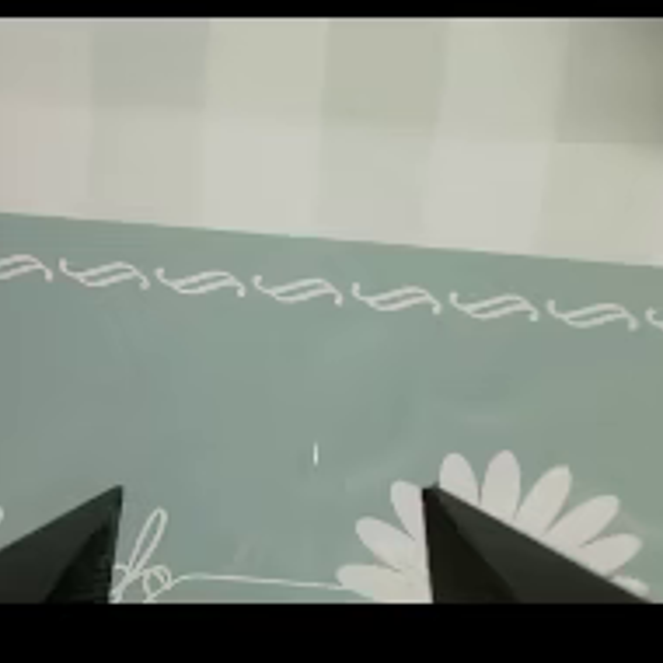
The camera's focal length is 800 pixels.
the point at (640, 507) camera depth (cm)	32
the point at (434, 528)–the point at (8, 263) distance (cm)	19
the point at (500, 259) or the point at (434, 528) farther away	point at (500, 259)
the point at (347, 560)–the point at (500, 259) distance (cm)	13
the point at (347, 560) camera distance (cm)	31
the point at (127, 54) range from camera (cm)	27
